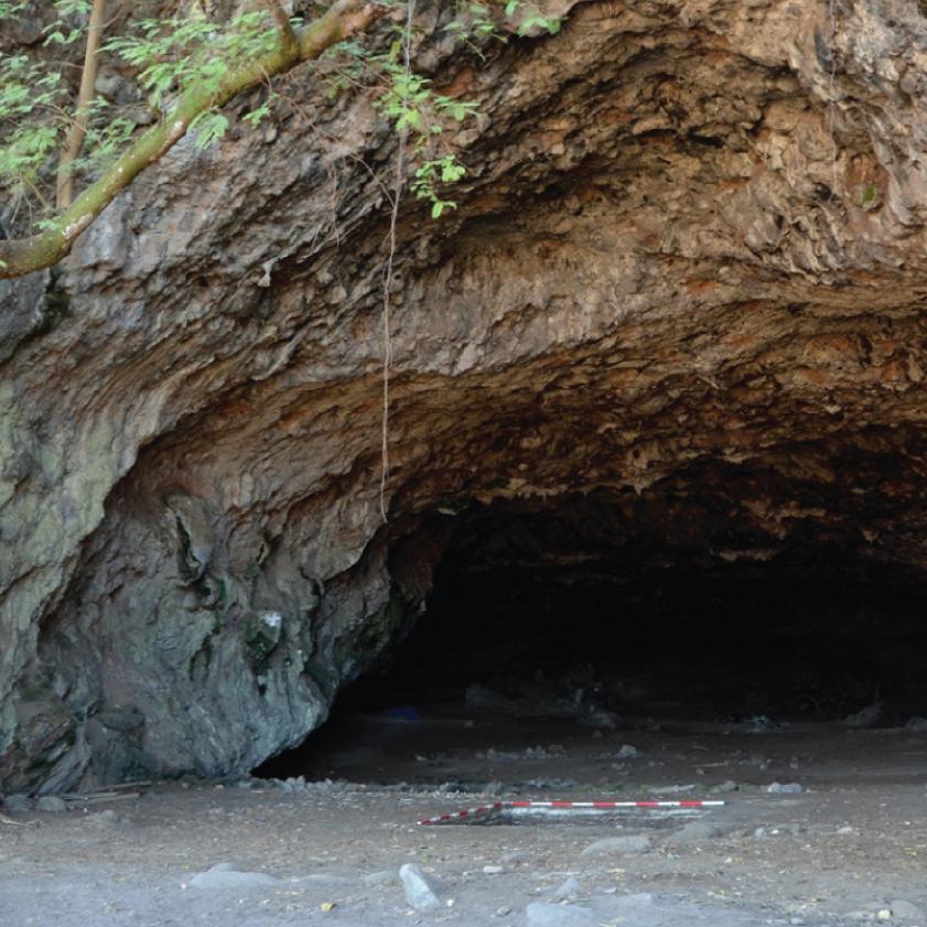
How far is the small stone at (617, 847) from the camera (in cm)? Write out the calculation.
Opposite edges: (583, 849), (652, 844)
Physical size ≈ 31.7 cm
Apparent size = √((652 - 583)² + (849 - 844)²) = 69 px
Focal length ≈ 1280 px
Distance from the camera = focal length × physical size / apparent size = 1280 × 31.7 / 69 = 588.1 cm
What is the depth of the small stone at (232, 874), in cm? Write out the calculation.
Opposite edges: (187, 883), (278, 881)
Physical size ≈ 36.9 cm
Apparent size = √((278 - 187)² + (883 - 881)²) = 91 px
Distance from the camera = focal length × physical size / apparent size = 1280 × 36.9 / 91 = 519.0 cm
